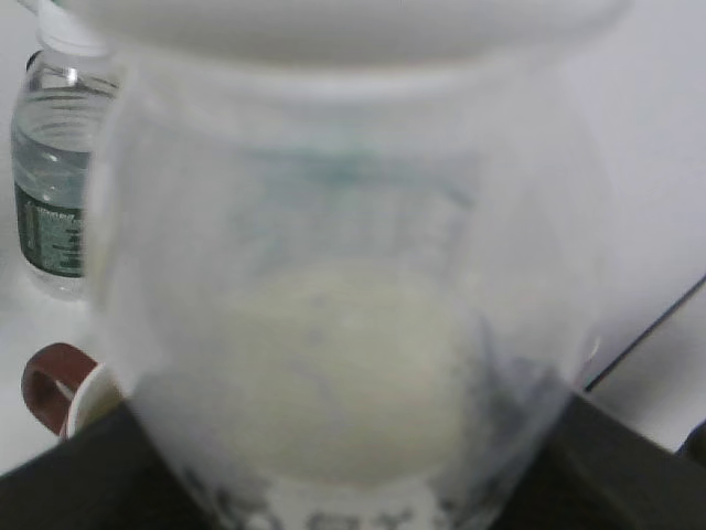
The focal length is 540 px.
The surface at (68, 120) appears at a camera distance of 0.257 meters.
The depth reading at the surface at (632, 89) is 0.306 meters.
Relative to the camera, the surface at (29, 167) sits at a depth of 0.261 meters.
